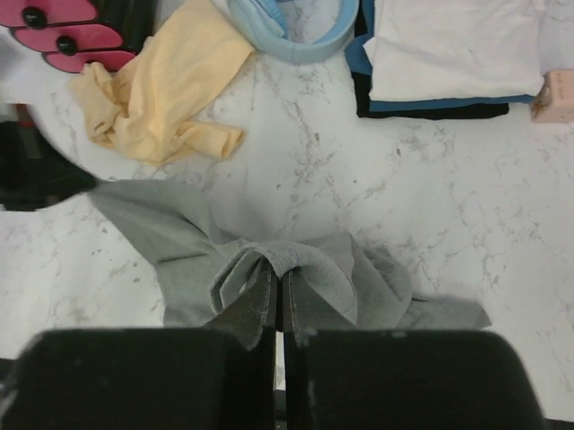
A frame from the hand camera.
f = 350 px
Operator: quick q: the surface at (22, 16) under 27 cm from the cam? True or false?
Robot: false
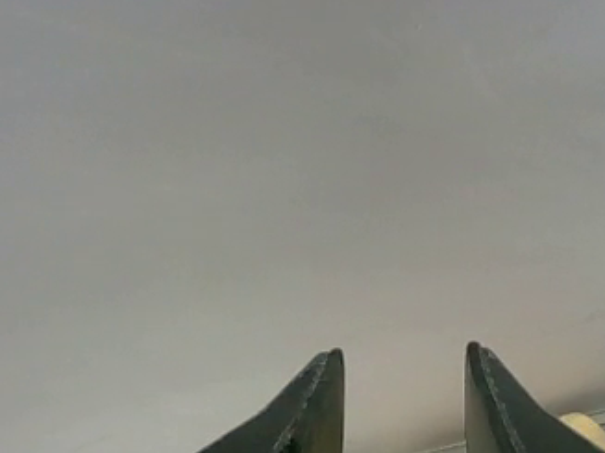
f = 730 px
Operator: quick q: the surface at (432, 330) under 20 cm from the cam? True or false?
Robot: false
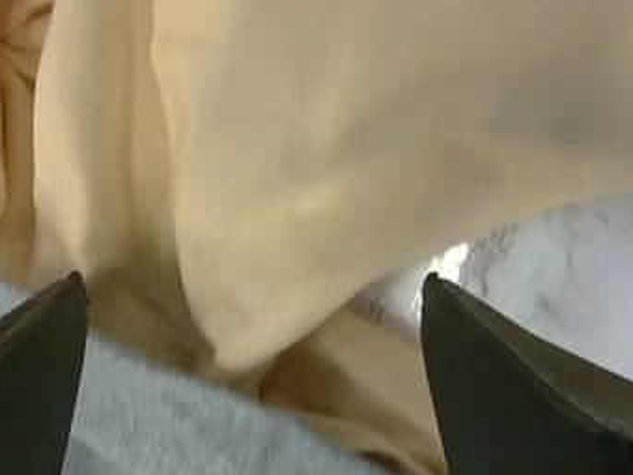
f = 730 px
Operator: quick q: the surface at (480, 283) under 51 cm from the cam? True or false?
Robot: true
